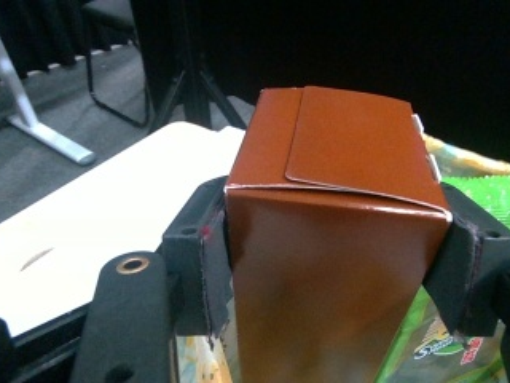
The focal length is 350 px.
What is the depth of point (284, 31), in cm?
113.9
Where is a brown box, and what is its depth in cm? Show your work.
Position in the image: (340, 217)
Edge pixels: (230, 236), (445, 232)
Size in the image = √((445 − 230)² + (236 − 232)²) = 215 px
True size ≈ 5.1 cm
Depth = focal length × true size ÷ size in the image = 350 × 5.1 ÷ 215 = 8.3 cm
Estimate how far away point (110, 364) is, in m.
0.05
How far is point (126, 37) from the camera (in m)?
2.16
